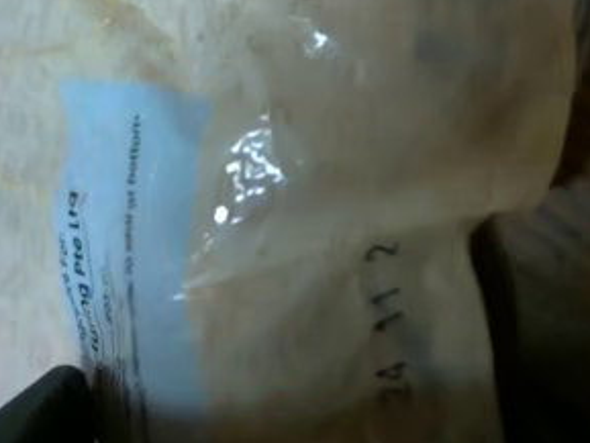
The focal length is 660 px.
### So is pixel 35,133 further from the camera than 50 mm, would you say? Reply YES or NO.
YES.

### So is pixel 154,248 further from the camera than 40 mm, would you say? Reply YES or NO.
YES.

### So is pixel 474,325 further from the camera than 30 mm, would you say? Reply YES or NO.
YES.

### So is pixel 411,431 further from the camera than 43 mm, would you say? Reply YES or NO.
YES.

### So is pixel 252,180 further from the camera than 39 mm, would you say? Reply YES or NO.
YES.

